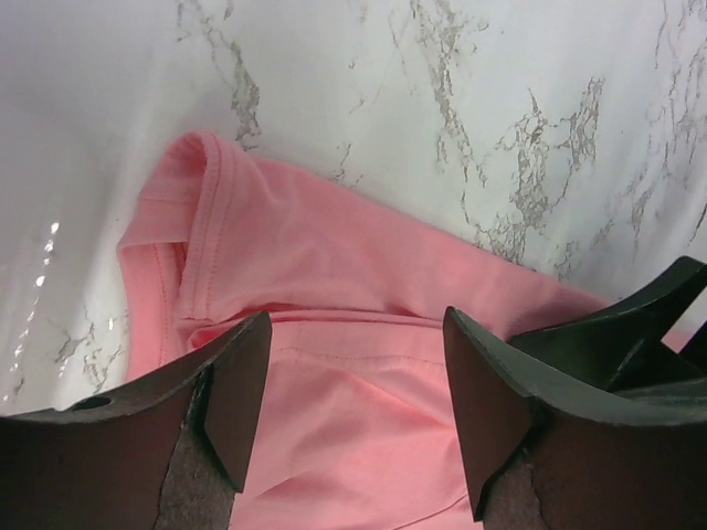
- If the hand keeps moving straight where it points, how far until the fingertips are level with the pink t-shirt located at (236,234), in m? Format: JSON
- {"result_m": 0.034}
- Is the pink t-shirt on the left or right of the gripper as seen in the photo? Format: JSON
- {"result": "left"}
